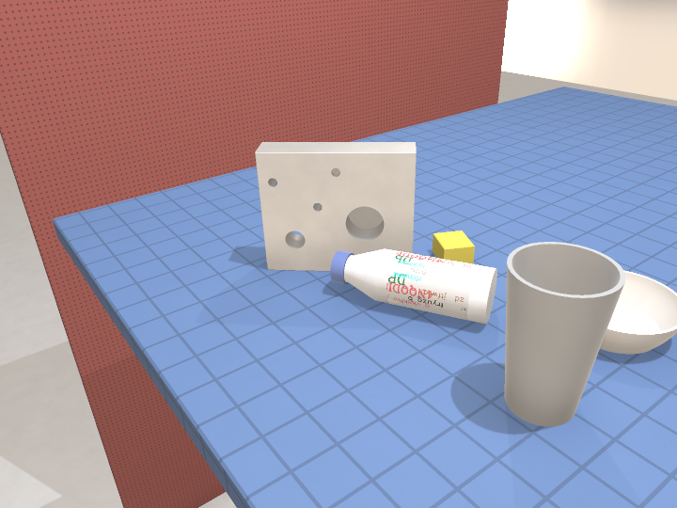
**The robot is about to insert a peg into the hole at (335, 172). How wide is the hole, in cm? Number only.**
0.9

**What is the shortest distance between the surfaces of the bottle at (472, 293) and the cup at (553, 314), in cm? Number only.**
5.5

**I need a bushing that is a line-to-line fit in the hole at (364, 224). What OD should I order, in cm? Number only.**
3.7

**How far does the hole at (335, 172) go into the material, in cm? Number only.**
0.5

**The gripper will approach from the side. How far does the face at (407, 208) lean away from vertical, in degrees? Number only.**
0

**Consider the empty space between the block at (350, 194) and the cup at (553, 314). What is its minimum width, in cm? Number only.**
16.1

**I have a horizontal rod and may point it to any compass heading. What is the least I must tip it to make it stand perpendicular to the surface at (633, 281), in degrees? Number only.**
18

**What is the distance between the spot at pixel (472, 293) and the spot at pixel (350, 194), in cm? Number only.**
14.9

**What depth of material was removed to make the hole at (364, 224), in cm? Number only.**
2.7

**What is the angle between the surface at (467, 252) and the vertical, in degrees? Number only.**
0

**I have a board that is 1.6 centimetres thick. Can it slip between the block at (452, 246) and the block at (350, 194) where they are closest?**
yes

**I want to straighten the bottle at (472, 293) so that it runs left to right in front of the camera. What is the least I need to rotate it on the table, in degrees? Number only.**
24

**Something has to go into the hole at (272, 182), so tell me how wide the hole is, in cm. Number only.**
0.9

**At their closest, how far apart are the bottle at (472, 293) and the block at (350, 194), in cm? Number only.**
1.7

